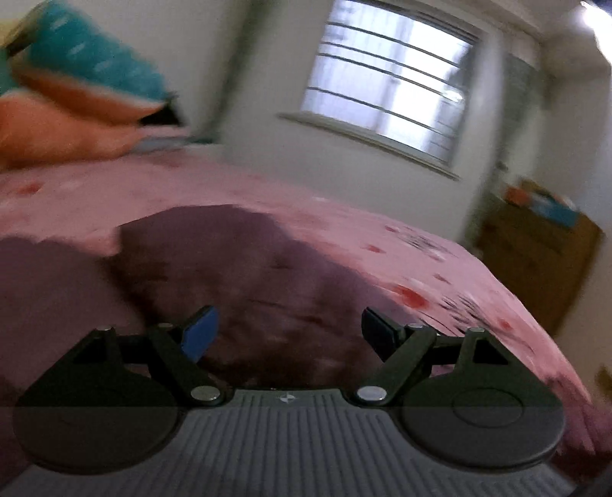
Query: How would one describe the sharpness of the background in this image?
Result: Soft and somewhat blurry
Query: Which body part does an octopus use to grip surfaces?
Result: An octopus grips surfaces with the suckers on its arms.
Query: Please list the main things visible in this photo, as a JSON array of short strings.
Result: ["black gripper", "bed with pink floral bedding", "dark purplish-brown fabric", "orange and teal cushions", "window with horizontal bars", "brown wooden furniture", "light-coloured walls"]
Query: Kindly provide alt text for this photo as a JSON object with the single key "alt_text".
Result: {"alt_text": "A black gripper in front of crumpled dark fabric on a bed with pink floral bedding, with a bright barred window behind."}
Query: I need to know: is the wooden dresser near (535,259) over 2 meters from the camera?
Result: no
